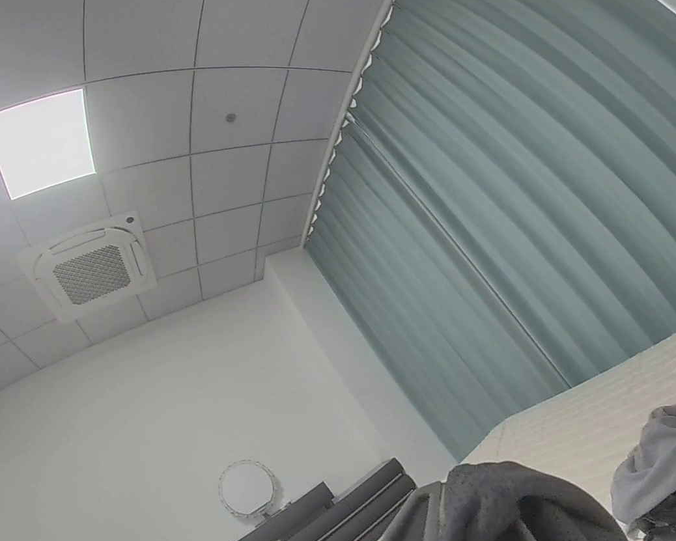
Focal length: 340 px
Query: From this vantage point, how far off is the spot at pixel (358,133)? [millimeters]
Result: It's roughly 2618 mm from the lens.
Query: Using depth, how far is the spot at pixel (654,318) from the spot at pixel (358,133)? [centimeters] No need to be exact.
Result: Estimated: 238 cm.
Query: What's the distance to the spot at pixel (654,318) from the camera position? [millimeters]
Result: About 1115 mm from the camera.
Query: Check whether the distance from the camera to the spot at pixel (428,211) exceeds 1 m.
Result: Yes.
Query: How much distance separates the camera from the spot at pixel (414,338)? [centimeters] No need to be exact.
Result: Approximately 274 cm.
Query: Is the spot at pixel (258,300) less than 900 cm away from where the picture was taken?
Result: Yes.
